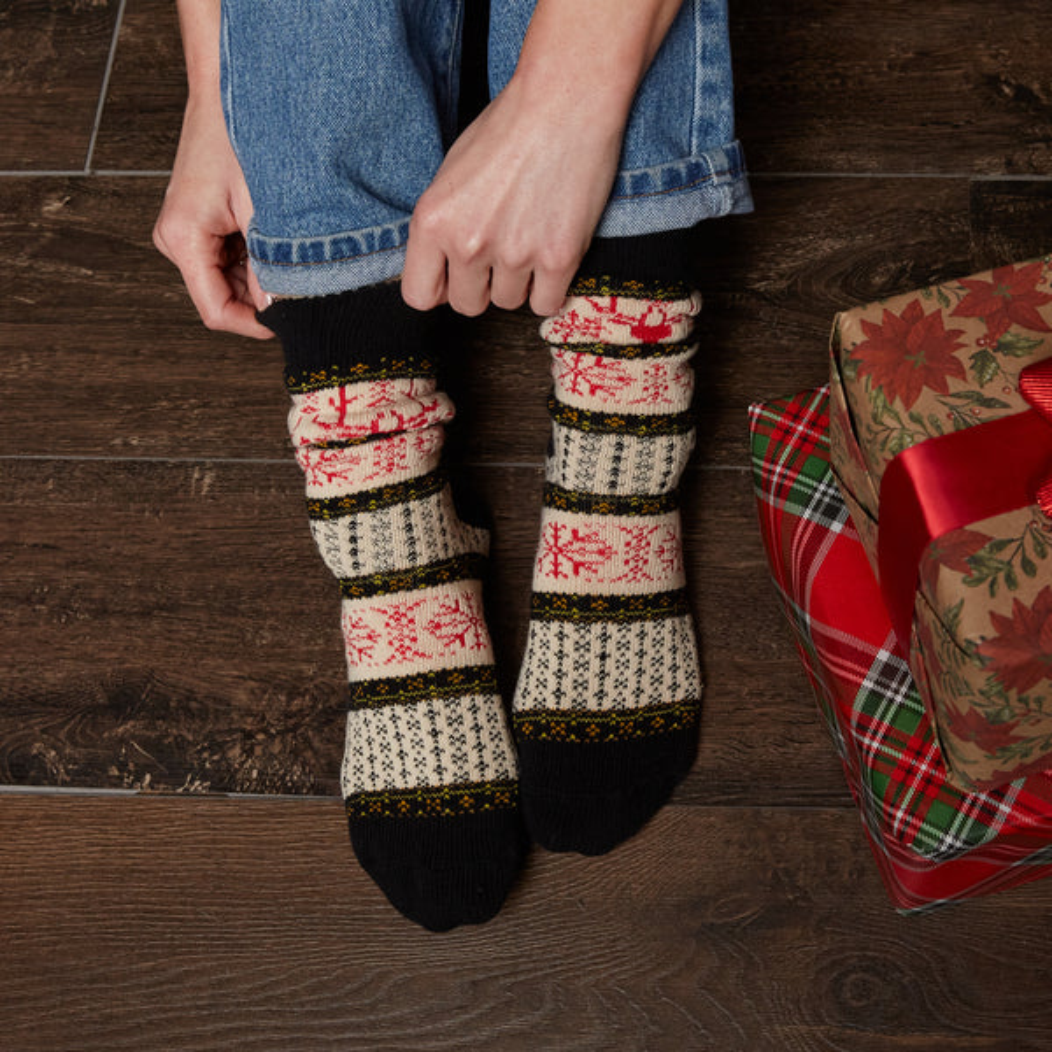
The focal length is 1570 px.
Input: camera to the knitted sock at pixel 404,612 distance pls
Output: roughly 839 millimetres
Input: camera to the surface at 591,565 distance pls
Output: roughly 858 millimetres
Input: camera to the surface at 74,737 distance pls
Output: roughly 889 millimetres
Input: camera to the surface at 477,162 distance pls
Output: roughly 719 millimetres
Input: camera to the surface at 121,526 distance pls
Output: roughly 929 millimetres
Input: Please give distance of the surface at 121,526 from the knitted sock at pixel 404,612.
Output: roughly 202 millimetres
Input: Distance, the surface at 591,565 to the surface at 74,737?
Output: roughly 310 millimetres
